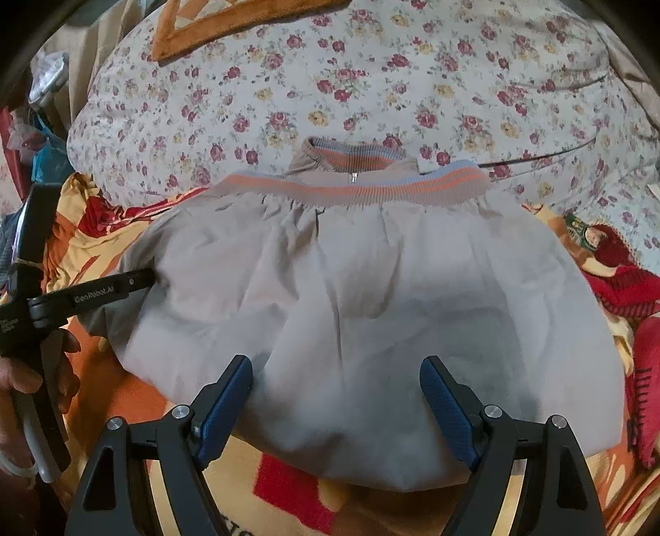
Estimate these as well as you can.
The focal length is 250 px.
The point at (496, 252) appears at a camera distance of 0.152 m.
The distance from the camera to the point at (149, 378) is 0.135 m.
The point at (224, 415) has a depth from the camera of 0.079 m.
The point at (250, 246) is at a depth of 0.186 m.
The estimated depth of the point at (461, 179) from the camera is 0.213 m.
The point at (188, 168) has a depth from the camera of 0.335 m.
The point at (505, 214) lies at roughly 0.173 m from the camera.
